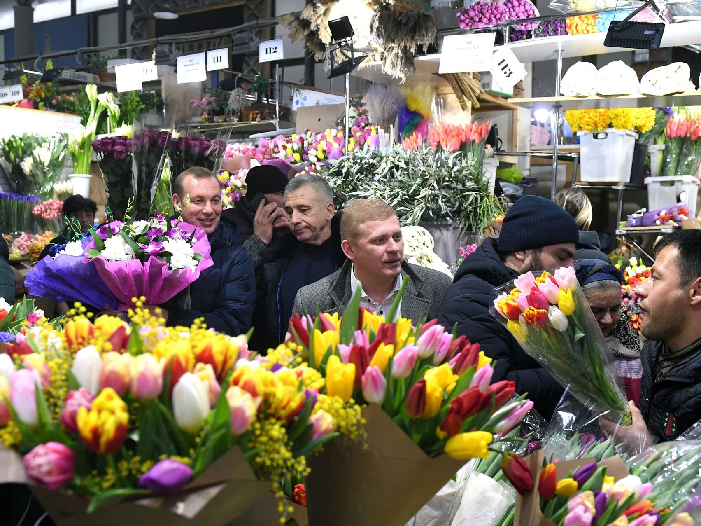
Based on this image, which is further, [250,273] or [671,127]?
[671,127]

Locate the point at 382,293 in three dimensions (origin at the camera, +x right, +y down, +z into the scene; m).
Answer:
(0.13, 0.12, 2.84)

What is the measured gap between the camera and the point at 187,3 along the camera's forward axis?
47.2ft

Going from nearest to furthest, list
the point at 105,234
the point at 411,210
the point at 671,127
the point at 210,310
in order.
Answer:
the point at 105,234 < the point at 210,310 < the point at 411,210 < the point at 671,127

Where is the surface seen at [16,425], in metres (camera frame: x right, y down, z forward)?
(-0.36, 0.17, 0.78)

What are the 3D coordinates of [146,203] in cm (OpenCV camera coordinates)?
(-95, -28, 339)

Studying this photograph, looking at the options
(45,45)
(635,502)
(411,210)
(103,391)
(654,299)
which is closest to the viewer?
(103,391)

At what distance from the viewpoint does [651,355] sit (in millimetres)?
2038

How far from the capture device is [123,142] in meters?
3.41

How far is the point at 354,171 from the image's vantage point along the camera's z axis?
391 cm

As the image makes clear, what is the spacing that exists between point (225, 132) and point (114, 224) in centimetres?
184

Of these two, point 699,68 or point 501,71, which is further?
point 699,68

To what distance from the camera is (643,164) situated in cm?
482

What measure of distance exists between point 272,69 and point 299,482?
1282 centimetres

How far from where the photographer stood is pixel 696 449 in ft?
3.78

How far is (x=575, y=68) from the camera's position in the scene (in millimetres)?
4225

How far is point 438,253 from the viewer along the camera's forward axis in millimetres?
3722

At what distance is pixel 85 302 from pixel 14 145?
13.7 feet

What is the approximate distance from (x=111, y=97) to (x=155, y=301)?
340 cm

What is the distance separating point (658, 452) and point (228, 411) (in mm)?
802

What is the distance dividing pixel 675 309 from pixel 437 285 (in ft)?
3.71

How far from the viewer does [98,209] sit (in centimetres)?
619

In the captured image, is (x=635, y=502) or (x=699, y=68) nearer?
(x=635, y=502)
